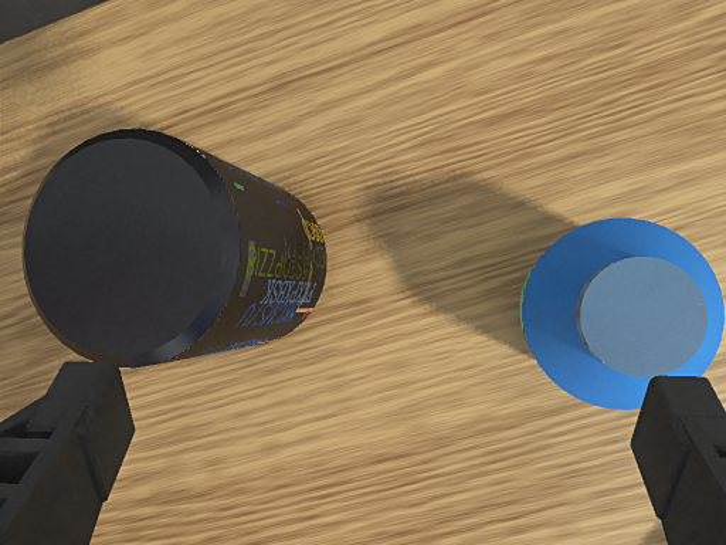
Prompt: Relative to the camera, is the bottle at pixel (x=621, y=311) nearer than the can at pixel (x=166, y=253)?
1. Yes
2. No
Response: 1

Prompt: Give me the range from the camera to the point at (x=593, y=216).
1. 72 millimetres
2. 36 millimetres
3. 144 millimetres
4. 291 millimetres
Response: 4

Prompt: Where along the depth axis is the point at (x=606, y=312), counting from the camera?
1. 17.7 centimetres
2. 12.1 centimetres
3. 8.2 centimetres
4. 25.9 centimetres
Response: 1

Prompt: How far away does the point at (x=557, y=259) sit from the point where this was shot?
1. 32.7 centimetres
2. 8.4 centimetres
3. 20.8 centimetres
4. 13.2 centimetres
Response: 3

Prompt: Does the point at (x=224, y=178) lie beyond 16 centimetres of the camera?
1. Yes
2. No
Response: 1

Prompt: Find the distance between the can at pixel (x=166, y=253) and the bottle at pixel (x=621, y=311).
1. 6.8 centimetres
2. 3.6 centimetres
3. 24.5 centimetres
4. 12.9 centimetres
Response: 4

